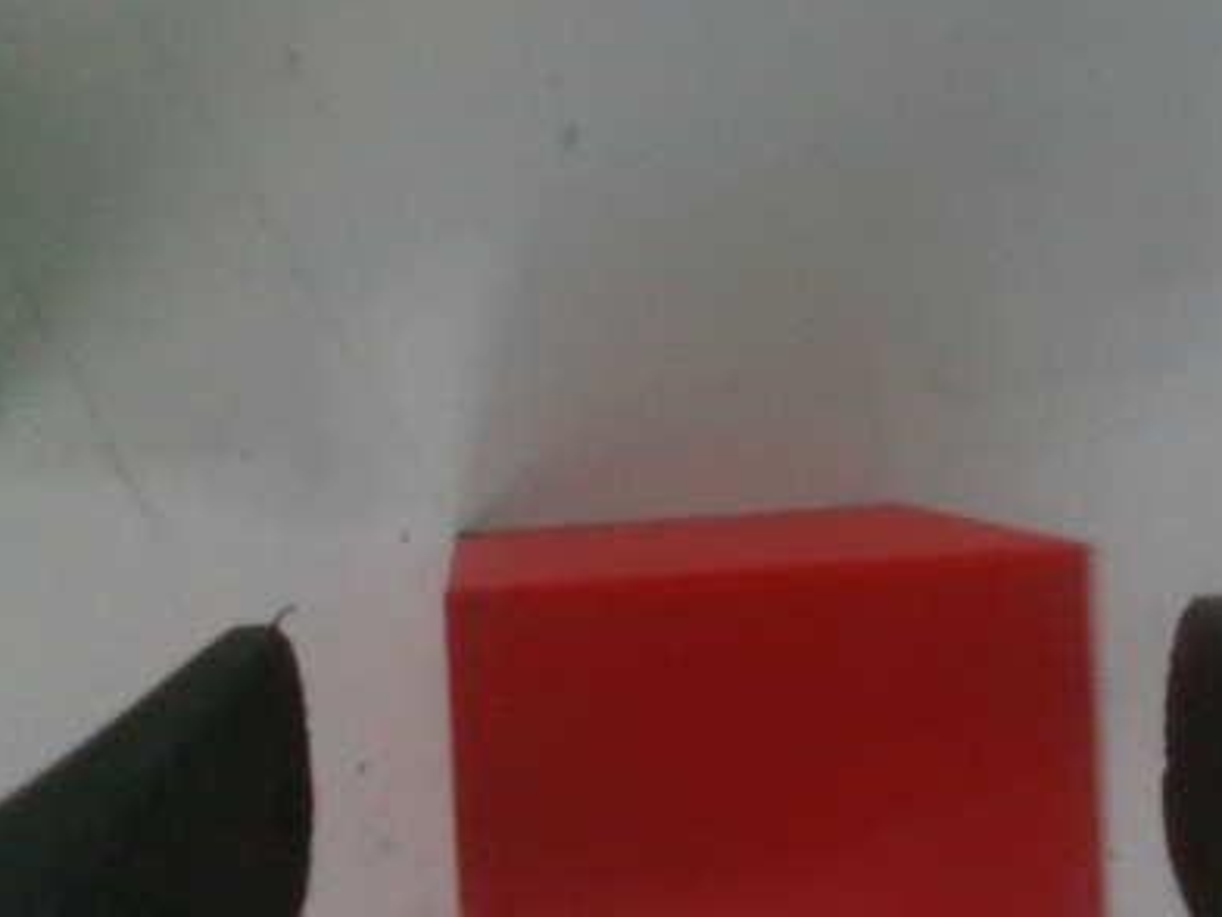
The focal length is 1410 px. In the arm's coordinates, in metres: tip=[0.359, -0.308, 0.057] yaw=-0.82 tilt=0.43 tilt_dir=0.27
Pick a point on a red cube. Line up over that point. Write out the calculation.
Red cube: pixel (768, 715)
Going straight down, the gripper lands at: (734, 724)
Error right in the picture ≈ 0.000 m
Error up in the picture ≈ 0.004 m
Picture right, in the arm's axes = (cos(yaw), sin(yaw)) = (cos(-0.82), sin(-0.82)) = (0.682, -0.731)
Picture up, in the arm's axes = (-sin(yaw), cos(yaw)) = (0.731, 0.682)
Move = error right × picture right + error up × picture up = 0.000 × (0.682, -0.731) + 0.004 × (0.731, 0.682) = (0.003, 0.003) m
Target = tip + move = (0.359, -0.308) + (0.003, 0.003) = (0.362, -0.305) m
Length of the move = √(0.003² + 0.003²) = 0.004 m
Already lined up (within 0.02 m)? 0.004 < 0.02, so yes
